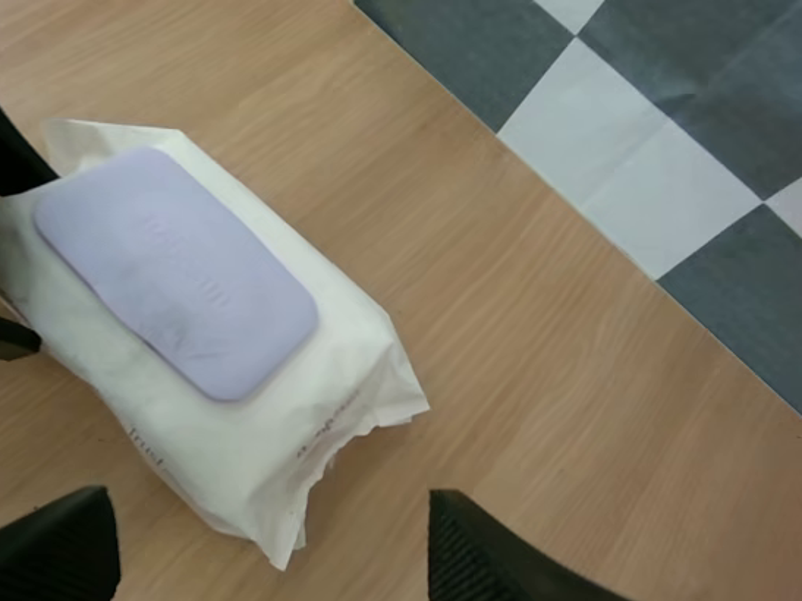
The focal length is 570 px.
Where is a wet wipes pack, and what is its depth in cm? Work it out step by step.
Location: (340, 374)
Opposite edges: (96, 389), (273, 212)
Span in pixels = √((273 - 96)² + (389 - 212)²) = 250 px
Physical span ≈ 11.1 cm
Distance = focal length × physical span / span in pixels = 570 × 11.1 / 250 = 25.3 cm
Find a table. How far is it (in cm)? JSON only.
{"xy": [553, 397], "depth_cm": 34.9}
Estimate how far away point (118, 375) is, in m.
0.216
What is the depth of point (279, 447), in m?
0.228
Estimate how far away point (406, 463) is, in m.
0.307
